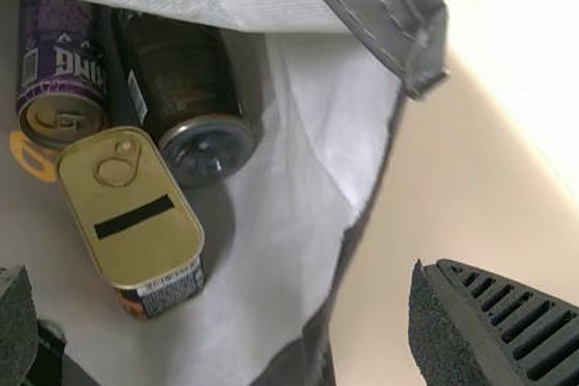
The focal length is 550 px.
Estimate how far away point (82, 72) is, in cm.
33.3
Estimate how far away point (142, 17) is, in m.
0.33
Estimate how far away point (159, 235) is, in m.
0.28
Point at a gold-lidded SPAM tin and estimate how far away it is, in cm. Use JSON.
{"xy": [140, 229], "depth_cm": 28.5}
